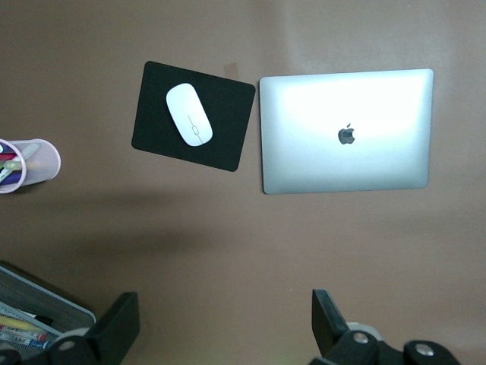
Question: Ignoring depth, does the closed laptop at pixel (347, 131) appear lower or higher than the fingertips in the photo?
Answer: higher

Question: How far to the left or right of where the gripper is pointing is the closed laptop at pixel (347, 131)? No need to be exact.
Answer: 8 inches to the right

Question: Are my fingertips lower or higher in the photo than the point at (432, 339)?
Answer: higher

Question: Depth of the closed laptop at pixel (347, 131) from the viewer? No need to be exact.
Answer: 21 inches

